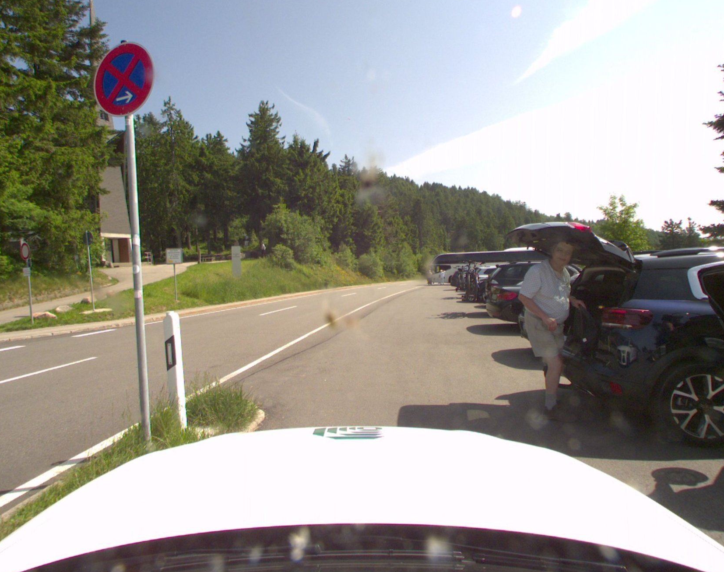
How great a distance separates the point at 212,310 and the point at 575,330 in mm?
17590

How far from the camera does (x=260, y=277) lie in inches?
1332

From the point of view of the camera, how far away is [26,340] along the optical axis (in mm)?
11297

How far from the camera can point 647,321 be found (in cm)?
377

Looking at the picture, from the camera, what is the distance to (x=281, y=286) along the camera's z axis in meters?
34.9

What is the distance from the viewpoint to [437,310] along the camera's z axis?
14861mm

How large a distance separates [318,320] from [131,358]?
243 inches

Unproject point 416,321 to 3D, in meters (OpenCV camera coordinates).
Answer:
(1.46, 0.95, 12.01)

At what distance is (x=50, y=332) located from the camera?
12.4 meters

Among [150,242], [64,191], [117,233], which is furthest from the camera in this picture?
[150,242]

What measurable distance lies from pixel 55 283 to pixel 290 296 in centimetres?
1348

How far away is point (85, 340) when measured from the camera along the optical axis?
1054 cm

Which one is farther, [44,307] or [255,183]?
[255,183]

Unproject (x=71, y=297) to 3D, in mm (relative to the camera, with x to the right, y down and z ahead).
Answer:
(-15204, 591, 21392)

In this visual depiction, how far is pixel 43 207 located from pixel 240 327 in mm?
16145

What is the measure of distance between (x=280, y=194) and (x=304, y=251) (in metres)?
11.5

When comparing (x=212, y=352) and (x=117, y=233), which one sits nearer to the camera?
(x=212, y=352)

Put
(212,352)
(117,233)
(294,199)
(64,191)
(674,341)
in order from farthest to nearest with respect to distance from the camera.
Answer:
(294,199) > (117,233) > (64,191) > (212,352) > (674,341)

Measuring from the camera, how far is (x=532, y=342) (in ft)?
14.6

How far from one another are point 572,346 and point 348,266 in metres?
62.2

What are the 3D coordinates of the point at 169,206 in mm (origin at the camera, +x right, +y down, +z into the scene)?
(-27173, -11062, 57756)

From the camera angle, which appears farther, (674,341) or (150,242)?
(150,242)

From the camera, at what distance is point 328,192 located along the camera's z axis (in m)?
53.9
